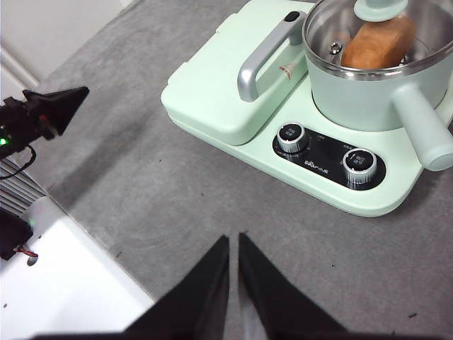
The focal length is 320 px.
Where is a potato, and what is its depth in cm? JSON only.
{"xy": [373, 42], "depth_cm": 32.8}
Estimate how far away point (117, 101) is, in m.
0.655
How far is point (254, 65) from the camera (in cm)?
38.8
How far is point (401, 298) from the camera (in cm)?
32.0
